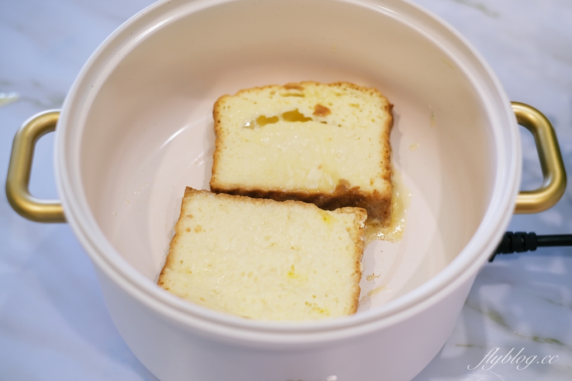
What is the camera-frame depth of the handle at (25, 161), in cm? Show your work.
Edges: (41, 112), (47, 222)
Real size parallel to the image plane ≈ 6.5 cm
Size in pixels = √((47 − 41)² + (222 − 112)²) = 110 px
Focal length ≈ 840 px
Depth = focal length × real size ÷ size in pixels = 840 × 6.5 ÷ 110 = 49.6 cm
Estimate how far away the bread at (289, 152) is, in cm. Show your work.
Edges: (213, 153), (390, 152)
Real size parallel to the image plane ≈ 11.7 cm
Size in pixels = √((390 − 213)² + (153 − 152)²) = 177 px
Depth = focal length × real size ÷ size in pixels = 840 × 11.7 ÷ 177 = 55.5 cm
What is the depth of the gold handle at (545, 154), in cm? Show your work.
Edges: (531, 106), (535, 213)
Real size parallel to the image plane ≈ 6.4 cm
Size in pixels = √((535 − 531)² + (213 − 106)²) = 107 px
Depth = focal length × real size ÷ size in pixels = 840 × 6.4 ÷ 107 = 50.2 cm
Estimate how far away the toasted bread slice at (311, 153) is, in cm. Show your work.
Edges: (213, 154), (390, 154)
Real size parallel to the image plane ≈ 11.7 cm
Size in pixels = 390 − 213 = 177 px
Depth = focal length × real size ÷ size in pixels = 840 × 11.7 ÷ 177 = 55.5 cm
